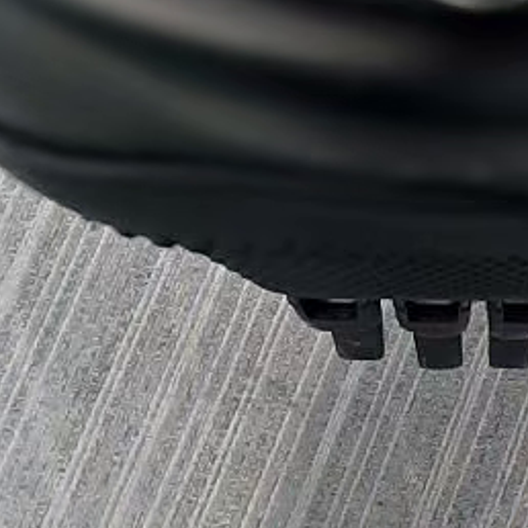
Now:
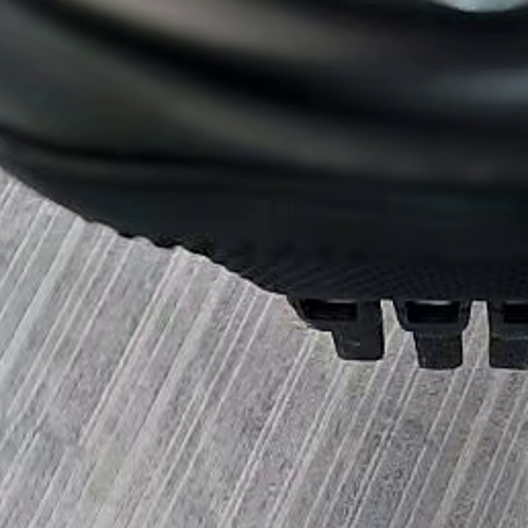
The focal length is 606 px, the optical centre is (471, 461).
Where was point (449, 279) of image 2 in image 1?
on the gripper
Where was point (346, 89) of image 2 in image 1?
on the gripper
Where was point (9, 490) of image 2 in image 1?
out of view
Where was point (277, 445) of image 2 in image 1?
[119, 409]
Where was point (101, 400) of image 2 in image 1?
out of view
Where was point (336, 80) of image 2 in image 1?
on the gripper
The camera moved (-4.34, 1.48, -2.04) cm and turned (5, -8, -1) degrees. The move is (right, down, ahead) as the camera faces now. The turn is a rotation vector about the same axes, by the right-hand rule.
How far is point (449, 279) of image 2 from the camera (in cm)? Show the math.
In image 1: it moves with the camera, so can't triangulate
Depth by eye ~ 7.2 cm
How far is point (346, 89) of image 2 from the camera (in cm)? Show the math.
In image 1: it moves with the camera, so can't triangulate
Depth by eye ~ 4.3 cm
